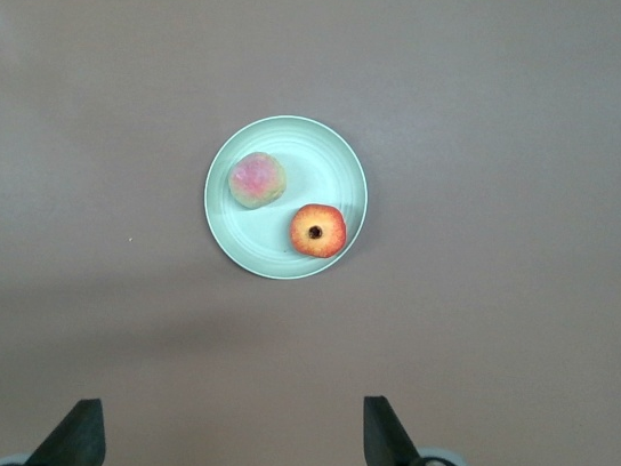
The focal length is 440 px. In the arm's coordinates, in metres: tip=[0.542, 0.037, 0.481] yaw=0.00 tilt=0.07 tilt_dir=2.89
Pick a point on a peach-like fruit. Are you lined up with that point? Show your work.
Peach-like fruit: pixel (257, 181)
Going straight down, the gripper lands at: (274, 253)
Offset right in the image ~ -0.018 m
Offset up in the image ~ 0.101 m
Image right, in the arm's axes = (cos(yaw), sin(yaw)) = (cos(0.00), sin(0.00)) = (1.000, 0.000)
Image up, in the arm's axes = (-sin(yaw), cos(yaw)) = (0.000, 1.000)
Move = offset right * image right + offset up * image up = -0.018 * (1.000, 0.000) + 0.101 * (0.000, 1.000) = (-0.018, 0.101) m
New position = tip + move = (0.542, 0.037) + (-0.018, 0.101) = (0.524, 0.138) m
Distance to move = sqrt((-0.018)**2 + 0.101**2) = 0.103 m
Lined up (within 0.02 m)? 0.103 >= 0.02, so no
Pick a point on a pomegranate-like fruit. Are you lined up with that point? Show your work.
Pomegranate-like fruit: pixel (316, 230)
Going straight down, the gripper lands at: (274, 253)
Offset right in the image ~ 0.057 m
Offset up in the image ~ 0.037 m
Image right, in the arm's axes = (cos(yaw), sin(yaw)) = (cos(0.00), sin(0.00)) = (1.000, 0.000)
Image up, in the arm's axes = (-sin(yaw), cos(yaw)) = (0.000, 1.000)
Move = offset right * image right + offset up * image up = 0.057 * (1.000, 0.000) + 0.037 * (0.000, 1.000) = (0.057, 0.037) m
New position = tip + move = (0.542, 0.037) + (0.057, 0.037) = (0.599, 0.074) m
Distance to move = sqrt(0.057**2 + 0.037**2) = 0.068 m
Lined up (within 0.02 m)? 0.068 >= 0.02, so no
